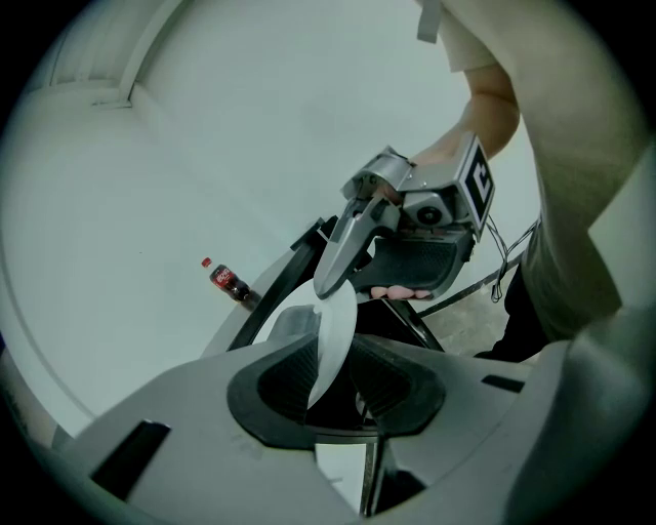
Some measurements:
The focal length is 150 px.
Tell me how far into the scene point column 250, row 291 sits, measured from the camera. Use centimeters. 40.1
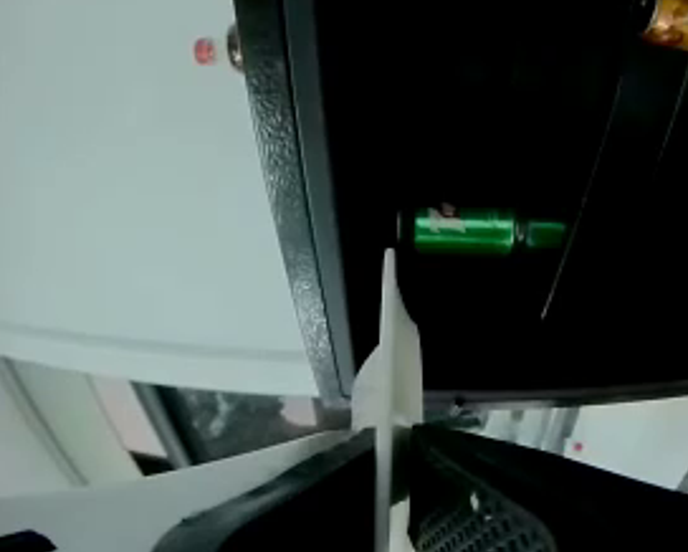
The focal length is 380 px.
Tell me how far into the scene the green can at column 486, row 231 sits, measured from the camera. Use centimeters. 33.1
